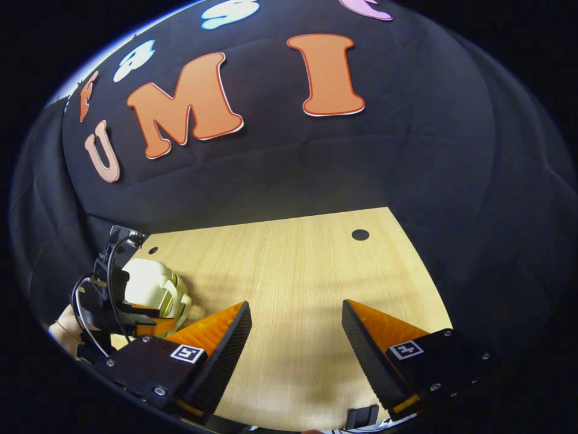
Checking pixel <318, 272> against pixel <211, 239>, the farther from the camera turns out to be pixel <211, 239>.
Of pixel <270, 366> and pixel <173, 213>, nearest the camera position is pixel <270, 366>.
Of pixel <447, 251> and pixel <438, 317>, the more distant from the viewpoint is pixel <447, 251>.
